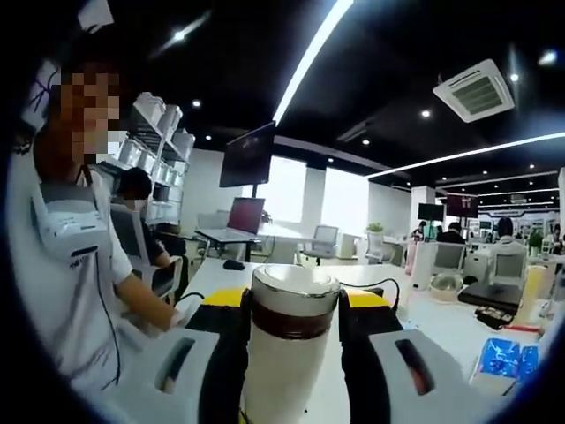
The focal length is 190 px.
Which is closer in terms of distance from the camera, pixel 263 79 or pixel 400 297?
pixel 400 297

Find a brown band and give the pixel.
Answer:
[293,323]

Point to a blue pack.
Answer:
(504, 357)

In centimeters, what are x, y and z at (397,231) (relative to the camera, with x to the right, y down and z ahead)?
(347.4, 84.8, 541.8)

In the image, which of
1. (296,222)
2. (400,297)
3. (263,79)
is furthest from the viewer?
(296,222)

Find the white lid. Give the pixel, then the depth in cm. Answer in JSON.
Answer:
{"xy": [295, 293], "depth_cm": 8.7}

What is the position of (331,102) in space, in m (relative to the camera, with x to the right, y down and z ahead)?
(0.670, -1.765, 2.793)

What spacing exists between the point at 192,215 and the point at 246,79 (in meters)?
3.38

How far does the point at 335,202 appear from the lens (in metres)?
5.32

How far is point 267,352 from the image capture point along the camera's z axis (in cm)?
8.4

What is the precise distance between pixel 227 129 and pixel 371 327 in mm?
4356

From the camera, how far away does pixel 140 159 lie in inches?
55.95

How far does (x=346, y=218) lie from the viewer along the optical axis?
17.562ft

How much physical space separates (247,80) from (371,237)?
361.2 centimetres

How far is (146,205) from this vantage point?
167.8 centimetres

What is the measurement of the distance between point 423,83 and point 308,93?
1.82m

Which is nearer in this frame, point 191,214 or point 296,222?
point 191,214

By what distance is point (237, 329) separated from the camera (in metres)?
0.07

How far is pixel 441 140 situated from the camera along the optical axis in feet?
9.15

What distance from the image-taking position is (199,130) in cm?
377.7
